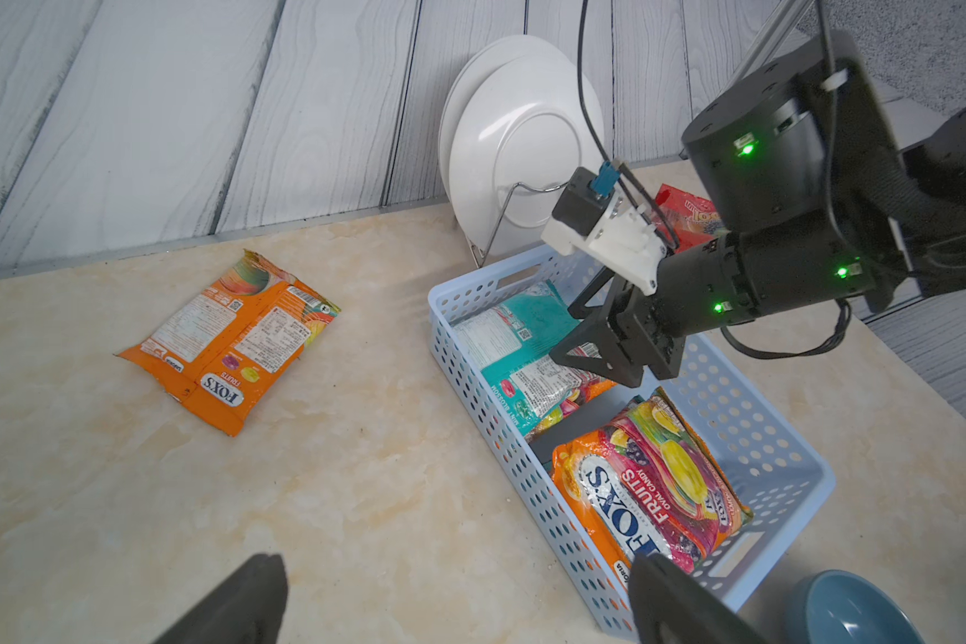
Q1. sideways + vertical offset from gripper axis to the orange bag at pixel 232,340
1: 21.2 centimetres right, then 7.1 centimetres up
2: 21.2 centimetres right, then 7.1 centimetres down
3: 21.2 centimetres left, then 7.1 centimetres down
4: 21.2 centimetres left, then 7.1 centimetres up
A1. 3: 21.2 centimetres left, then 7.1 centimetres down

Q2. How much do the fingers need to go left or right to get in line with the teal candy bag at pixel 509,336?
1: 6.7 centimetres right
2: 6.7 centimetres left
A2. 1: 6.7 centimetres right

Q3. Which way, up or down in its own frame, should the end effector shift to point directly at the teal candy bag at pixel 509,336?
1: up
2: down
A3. 2: down

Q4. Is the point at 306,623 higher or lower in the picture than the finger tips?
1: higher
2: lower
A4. 2: lower

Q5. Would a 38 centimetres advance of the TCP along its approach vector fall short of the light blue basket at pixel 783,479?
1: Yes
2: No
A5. 2: No

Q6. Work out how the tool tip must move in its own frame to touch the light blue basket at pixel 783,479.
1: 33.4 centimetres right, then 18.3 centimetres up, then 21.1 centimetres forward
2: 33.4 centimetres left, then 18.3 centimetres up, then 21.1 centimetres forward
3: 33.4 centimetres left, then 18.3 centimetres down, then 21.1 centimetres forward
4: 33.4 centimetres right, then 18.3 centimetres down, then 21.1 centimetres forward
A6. 4: 33.4 centimetres right, then 18.3 centimetres down, then 21.1 centimetres forward

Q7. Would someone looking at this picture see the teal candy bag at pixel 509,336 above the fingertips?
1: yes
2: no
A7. 1: yes

